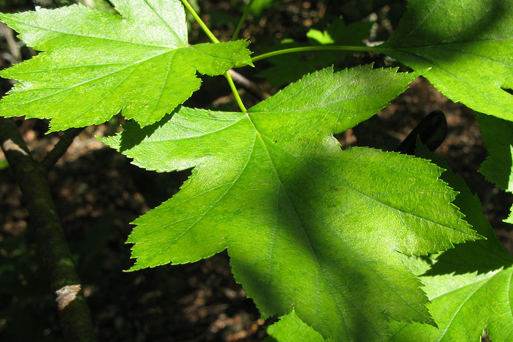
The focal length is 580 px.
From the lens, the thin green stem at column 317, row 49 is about 0.16 m away.
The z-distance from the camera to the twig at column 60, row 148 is 0.19 m.
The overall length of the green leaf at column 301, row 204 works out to 0.08 m.
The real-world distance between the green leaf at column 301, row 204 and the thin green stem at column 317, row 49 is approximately 0.05 m.
